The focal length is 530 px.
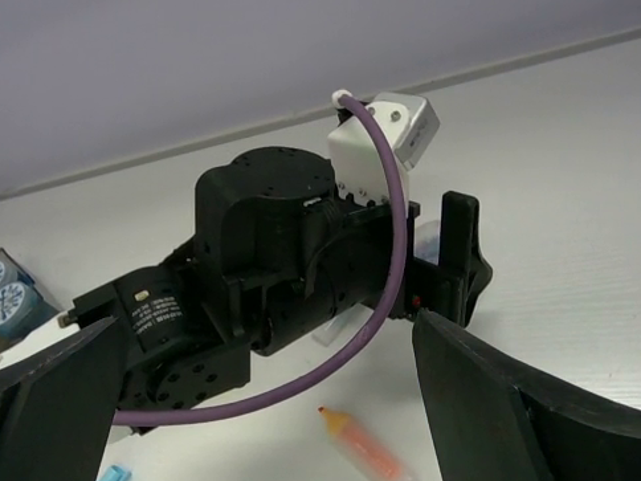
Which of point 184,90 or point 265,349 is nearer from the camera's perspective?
point 265,349

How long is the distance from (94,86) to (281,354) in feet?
1.627

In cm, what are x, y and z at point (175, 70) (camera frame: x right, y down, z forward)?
(-19.8, -23.0, 70.6)

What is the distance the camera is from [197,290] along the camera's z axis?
0.289 meters

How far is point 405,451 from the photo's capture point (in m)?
0.409

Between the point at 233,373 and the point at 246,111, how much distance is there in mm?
536

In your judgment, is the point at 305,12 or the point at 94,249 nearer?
the point at 305,12

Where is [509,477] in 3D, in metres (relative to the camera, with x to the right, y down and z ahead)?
(0.031, 0.039, 0.087)

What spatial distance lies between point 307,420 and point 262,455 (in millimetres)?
49

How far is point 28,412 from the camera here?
0.290 feet

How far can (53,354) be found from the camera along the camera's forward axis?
4.18 inches

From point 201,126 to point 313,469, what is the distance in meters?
0.537

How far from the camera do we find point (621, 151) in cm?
50.9

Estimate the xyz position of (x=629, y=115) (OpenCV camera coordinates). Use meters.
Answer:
(0.301, -0.121, 0.530)

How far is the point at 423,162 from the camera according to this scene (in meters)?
0.587

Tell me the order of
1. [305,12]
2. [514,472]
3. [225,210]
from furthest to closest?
[305,12], [225,210], [514,472]

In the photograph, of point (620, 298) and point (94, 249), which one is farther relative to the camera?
point (94, 249)

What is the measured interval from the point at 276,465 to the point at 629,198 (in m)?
0.387

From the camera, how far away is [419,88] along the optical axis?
0.677m

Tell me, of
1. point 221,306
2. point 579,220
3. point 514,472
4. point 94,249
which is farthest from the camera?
point 94,249

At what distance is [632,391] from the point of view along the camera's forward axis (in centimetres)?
38.3

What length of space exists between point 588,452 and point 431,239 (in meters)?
0.403

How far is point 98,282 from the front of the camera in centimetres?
65.6
